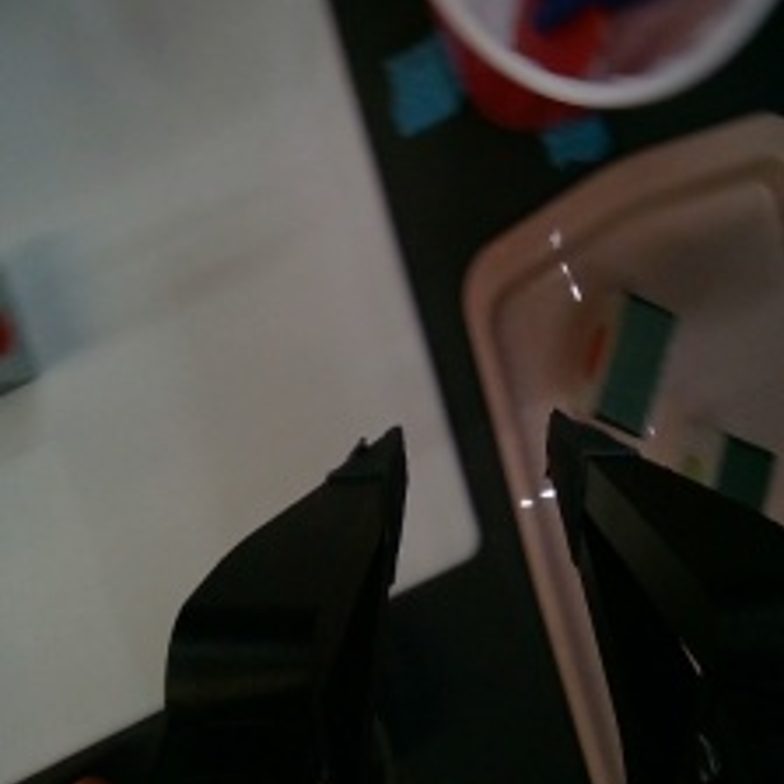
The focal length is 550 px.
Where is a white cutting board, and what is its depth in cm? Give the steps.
Position in the image: (197, 246)
Opposite edges: (40, 362), (425, 362)
Size in pixels = 425 − 40 = 385 px
Real size ≈ 16.0 cm
Distance = focal length × real size / size in pixels = 550 × 16.0 / 385 = 22.9 cm
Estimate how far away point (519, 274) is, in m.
0.223
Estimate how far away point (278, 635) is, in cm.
7.1
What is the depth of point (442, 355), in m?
0.230
